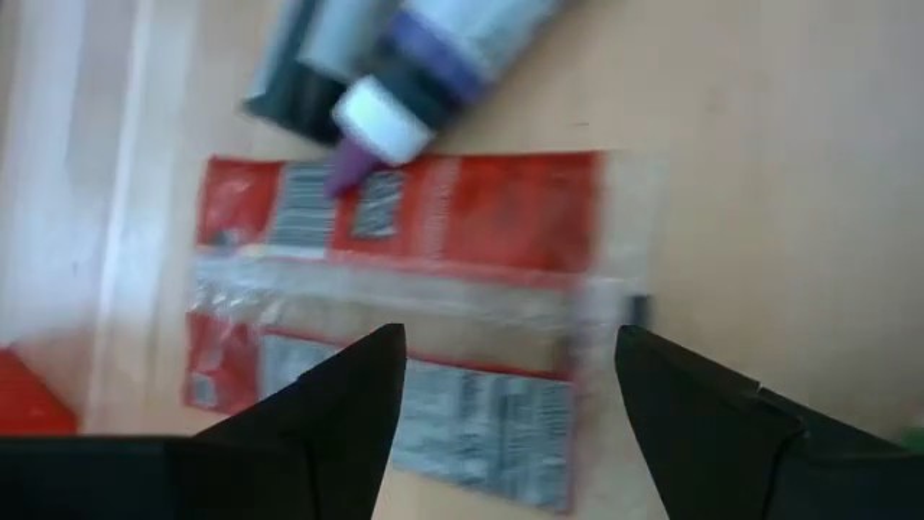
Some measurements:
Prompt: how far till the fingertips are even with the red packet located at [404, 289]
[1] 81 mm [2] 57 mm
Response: [2]

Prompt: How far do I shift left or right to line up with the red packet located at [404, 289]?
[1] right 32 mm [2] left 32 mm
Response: [2]

